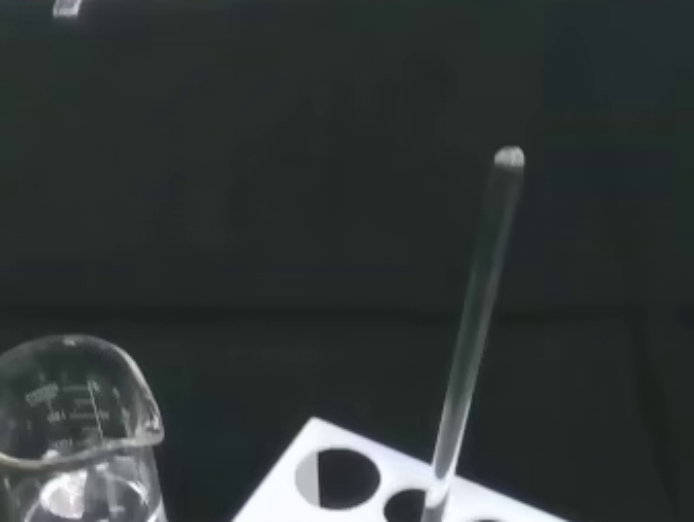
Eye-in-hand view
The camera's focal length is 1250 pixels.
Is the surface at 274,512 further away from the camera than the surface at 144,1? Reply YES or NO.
NO
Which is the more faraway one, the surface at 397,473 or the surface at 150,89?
The surface at 150,89
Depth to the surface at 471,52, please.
Around 82.2 cm
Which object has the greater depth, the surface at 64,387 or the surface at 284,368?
The surface at 284,368
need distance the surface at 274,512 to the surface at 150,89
Around 42.1 cm
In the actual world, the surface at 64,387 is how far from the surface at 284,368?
Around 13.5 cm
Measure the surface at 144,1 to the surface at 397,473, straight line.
Around 52.3 cm
